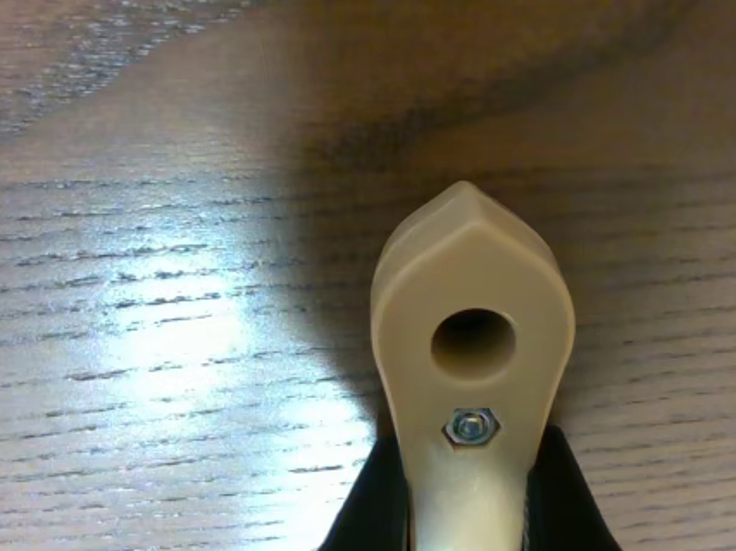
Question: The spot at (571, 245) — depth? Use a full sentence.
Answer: The spot at (571, 245) is at a depth of 77 millimeters.

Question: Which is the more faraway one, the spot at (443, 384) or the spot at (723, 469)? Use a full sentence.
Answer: Between the spot at (443, 384) and the spot at (723, 469), the greater distance from the camera belongs to the spot at (723, 469).

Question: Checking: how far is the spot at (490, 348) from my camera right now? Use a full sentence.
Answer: The distance from the camera to the spot at (490, 348) is 75 millimeters.

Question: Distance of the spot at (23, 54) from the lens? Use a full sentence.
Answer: As far as I can tell, the spot at (23, 54) is 70 millimeters from the camera.

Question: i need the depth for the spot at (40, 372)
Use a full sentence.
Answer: The z-distance from the camera to the spot at (40, 372) is 90 millimeters.

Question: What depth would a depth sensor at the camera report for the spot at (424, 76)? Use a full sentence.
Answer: The camera sees the spot at (424, 76) at a depth of 69 millimeters.

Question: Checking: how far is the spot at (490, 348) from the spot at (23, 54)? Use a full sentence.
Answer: Measured point to point, the spot at (490, 348) and the spot at (23, 54) are 68 millimeters apart.

